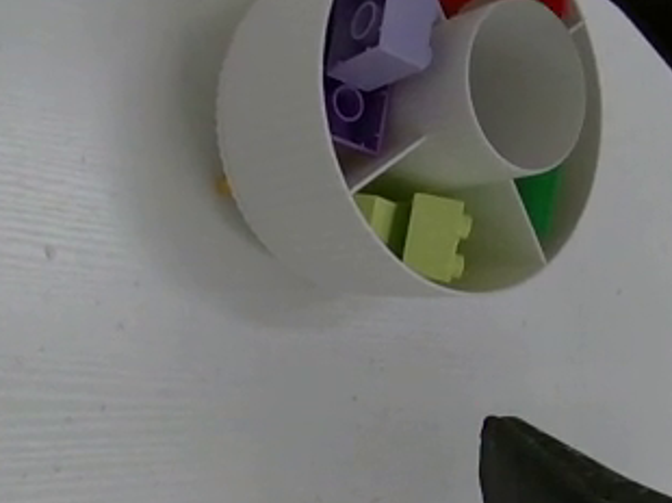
how long is the green lego at (438, 224)
Tell me briefly.
Answer: Roughly 0.030m at its longest.
Tell me the width of the green lego at (438, 224) in the real world. Tell me briefly.
Answer: My estimate is 0.021m.
How far does the purple brick at (386, 11) lie from the point of view of this shot? Tell me briefly.
Answer: 0.269m or so.
